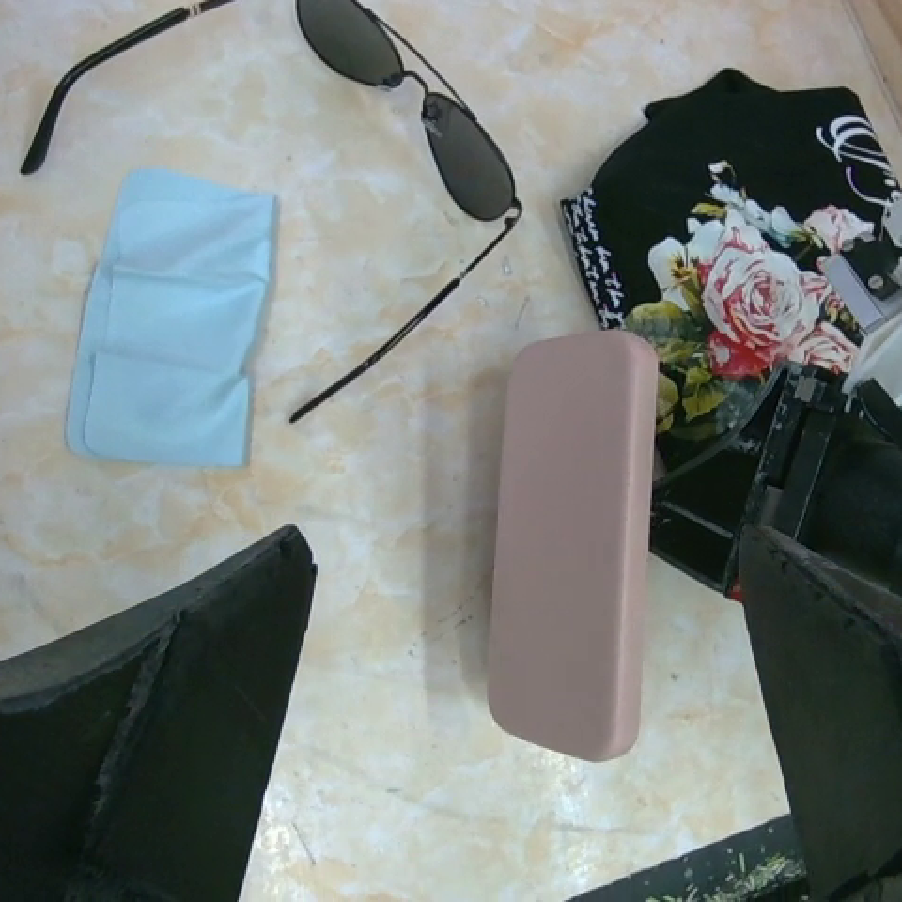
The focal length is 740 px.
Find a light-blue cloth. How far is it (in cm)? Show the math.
Position in the image: (181, 286)
Opposite edges: (154, 461), (192, 179)
Span in the image = √((192 − 154)² + (461 − 179)²) = 285 px
Actual span ≈ 13.0 cm
Depth = focal length × actual span ÷ span in the image = 740 × 13.0 ÷ 285 = 33.8 cm
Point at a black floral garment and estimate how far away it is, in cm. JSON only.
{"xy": [703, 226], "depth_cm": 39.5}
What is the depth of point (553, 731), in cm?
27.7
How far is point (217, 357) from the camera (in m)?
0.314
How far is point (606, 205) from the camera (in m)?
0.375
